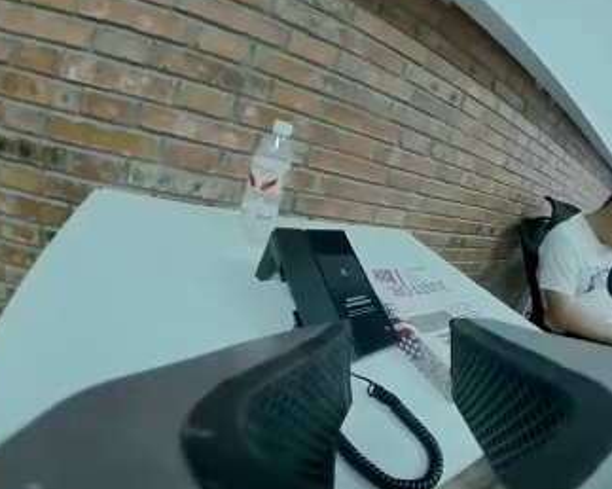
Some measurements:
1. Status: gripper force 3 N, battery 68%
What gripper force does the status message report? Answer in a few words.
3 N
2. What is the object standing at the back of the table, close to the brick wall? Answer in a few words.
A clear plastic bottle
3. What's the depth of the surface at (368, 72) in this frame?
around 60.5 cm
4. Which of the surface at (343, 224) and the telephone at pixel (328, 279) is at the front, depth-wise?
the telephone at pixel (328, 279)
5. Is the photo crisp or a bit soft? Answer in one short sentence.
The photo is a bit soft, with fine details such as small print blurred.
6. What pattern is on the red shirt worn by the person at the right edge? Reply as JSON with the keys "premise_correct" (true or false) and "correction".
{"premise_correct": false, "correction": "The person at the right edge is wearing a white shirt, not a red one."}
